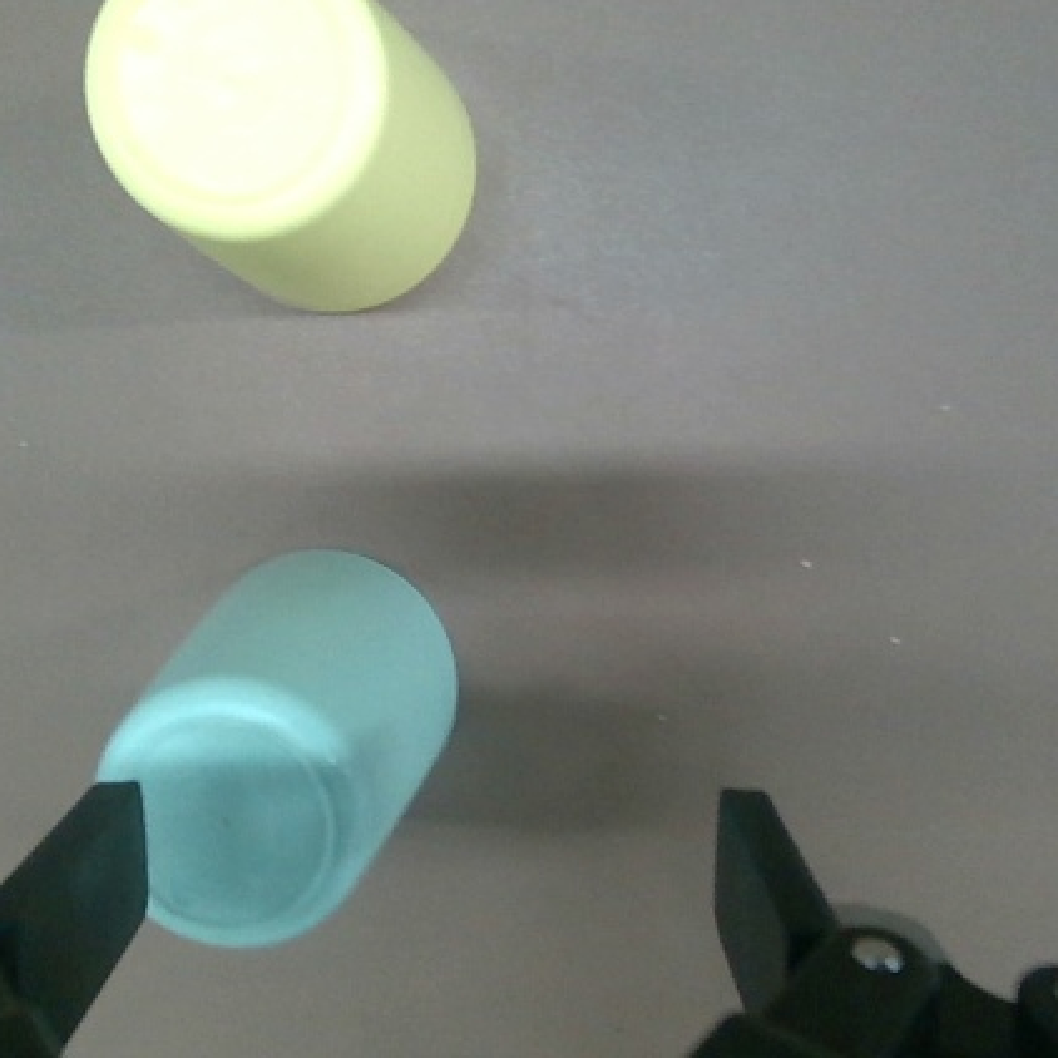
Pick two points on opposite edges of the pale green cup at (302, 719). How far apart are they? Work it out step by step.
True size ~ 10.0 cm
Edge pixels: (151, 915), (407, 584)
Size in the image = sqrt((407 - 151)**2 + (915 - 584)**2) = 418 px
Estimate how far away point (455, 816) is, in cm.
27.0
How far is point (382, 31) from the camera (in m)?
0.177
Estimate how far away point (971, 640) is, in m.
0.259
